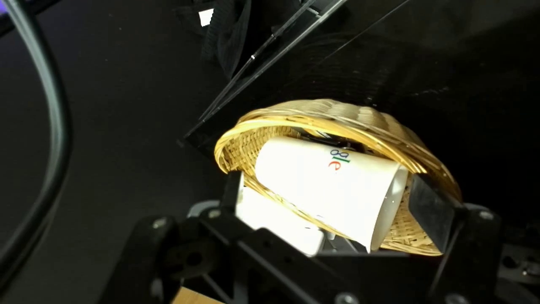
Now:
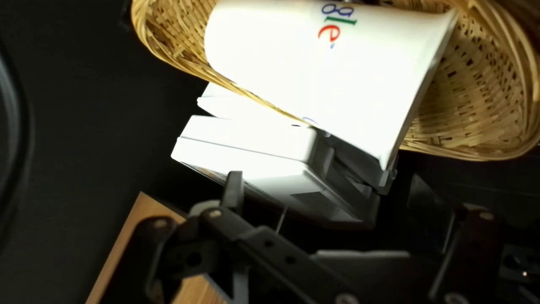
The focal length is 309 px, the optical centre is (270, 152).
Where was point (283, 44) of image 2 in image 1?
[306, 169]
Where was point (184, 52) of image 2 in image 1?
[237, 167]
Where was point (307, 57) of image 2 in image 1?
[320, 178]
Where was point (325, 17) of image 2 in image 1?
[332, 156]
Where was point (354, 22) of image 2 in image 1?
[348, 161]
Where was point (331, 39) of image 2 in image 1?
[336, 169]
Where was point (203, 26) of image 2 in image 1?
[253, 152]
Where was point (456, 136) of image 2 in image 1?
[419, 238]
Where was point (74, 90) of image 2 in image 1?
[132, 187]
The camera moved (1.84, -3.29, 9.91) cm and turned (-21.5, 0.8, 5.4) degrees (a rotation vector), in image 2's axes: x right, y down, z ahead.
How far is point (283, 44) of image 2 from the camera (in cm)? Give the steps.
In image 1: (306, 169)
Lens distortion: small
Corrected for the turn = (306, 169) rotated by (21.5, -0.8, -5.4) degrees = (299, 46)
Shift in x = 299 − 283 = 16 px
Pixels from centre = 299 − 270 = 29 px
Depth = (focal length × move right − pixels from centre × move ahead) ÷ shift = (309 × 1.84 − 29 × 9.91) ÷ 16 = (568.56 − 287.39) ÷ 16 = 281.17 ÷ 16 = 17.6 cm
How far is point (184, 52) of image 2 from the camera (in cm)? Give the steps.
In image 1: (237, 167)
Lens distortion: small
Corrected for the turn = (237, 167) rotated by (21.5, -0.8, -5.4) degrees = (227, 51)
Shift in x = 227 − 184 = 43 px
Pixels from centre = 227 − 270 = -43 px
Depth = (focal length × move right − pixels from centre × move ahead) ÷ shift = (309 × 1.84 − (-43) × 9.91) ÷ 43 = (568.56 − (-426.13)) ÷ 43 = 994.69 ÷ 43 = 23.1 cm
